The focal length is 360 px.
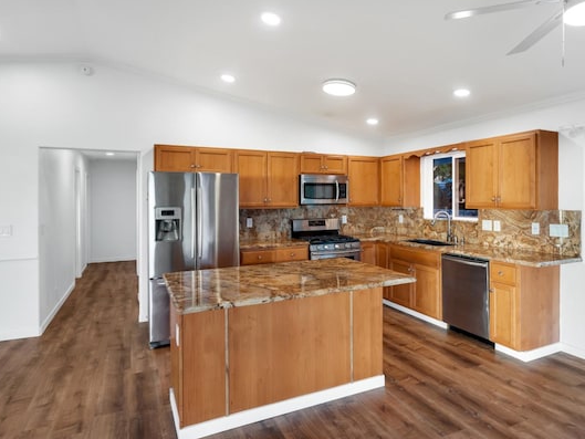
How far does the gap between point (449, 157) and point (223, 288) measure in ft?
12.4

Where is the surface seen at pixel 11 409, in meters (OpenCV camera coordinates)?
(-2.00, 1.36, 2.72)

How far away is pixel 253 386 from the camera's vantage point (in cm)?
248

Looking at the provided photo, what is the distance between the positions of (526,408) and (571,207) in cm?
199

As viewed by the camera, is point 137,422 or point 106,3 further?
point 106,3

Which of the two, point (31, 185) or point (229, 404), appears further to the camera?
point (31, 185)

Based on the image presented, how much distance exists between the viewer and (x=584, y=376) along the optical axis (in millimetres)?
2933

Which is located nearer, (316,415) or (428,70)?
(316,415)

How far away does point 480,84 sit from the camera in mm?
3321

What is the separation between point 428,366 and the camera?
3.20 metres

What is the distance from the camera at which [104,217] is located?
8.99 metres

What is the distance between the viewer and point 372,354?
285cm

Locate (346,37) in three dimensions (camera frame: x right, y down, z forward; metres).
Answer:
(0.43, -1.44, 2.83)

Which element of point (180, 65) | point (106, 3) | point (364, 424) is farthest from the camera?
point (180, 65)

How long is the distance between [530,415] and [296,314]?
1.74 metres

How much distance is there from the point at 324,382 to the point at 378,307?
69 centimetres

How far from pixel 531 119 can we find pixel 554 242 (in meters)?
1.30

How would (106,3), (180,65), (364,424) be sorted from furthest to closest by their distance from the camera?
(180,65) > (106,3) > (364,424)

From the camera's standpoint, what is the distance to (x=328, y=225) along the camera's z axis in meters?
5.53

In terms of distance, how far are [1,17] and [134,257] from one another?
6.88 meters

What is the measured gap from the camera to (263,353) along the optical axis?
8.21ft

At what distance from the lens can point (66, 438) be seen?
237cm

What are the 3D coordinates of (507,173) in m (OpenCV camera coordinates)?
(2.20, -0.47, 3.61)
